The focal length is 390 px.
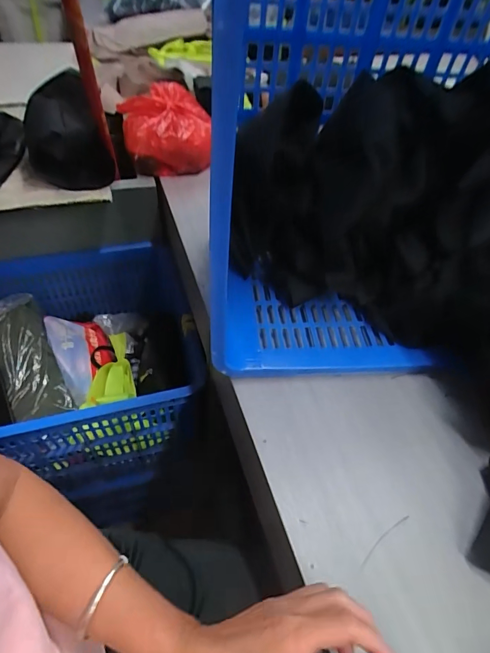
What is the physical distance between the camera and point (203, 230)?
0.68 m

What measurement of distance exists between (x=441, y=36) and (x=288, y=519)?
604 millimetres

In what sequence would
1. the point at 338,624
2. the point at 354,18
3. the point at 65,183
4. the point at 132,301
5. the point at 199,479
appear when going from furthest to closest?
the point at 132,301 > the point at 199,479 > the point at 65,183 > the point at 354,18 > the point at 338,624

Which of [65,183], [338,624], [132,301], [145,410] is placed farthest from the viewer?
[132,301]

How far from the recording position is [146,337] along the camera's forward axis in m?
1.00

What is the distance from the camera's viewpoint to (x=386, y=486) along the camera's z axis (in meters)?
0.43

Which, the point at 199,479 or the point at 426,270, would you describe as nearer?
the point at 426,270

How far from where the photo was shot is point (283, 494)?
0.41 m

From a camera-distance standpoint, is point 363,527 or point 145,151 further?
point 145,151

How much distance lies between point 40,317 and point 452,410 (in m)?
0.79

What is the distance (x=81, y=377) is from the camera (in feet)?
2.67

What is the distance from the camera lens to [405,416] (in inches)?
19.11

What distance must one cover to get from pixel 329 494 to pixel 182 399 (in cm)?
30.4

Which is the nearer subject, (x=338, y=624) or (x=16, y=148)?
(x=338, y=624)

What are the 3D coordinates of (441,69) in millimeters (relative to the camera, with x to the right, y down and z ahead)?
(266, -347, 522)

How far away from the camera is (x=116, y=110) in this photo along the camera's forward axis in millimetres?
881

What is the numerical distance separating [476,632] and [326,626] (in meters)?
0.16

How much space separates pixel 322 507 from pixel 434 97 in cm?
48.5

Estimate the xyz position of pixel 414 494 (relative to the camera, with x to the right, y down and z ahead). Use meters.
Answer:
(0.184, 0.183, 0.421)

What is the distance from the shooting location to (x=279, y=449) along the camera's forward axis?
1.454 feet

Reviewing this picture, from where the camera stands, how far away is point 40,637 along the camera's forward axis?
25.8 cm

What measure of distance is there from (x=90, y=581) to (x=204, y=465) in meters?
0.54

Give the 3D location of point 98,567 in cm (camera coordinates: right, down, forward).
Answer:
(-11.9, 19.7, 31.4)
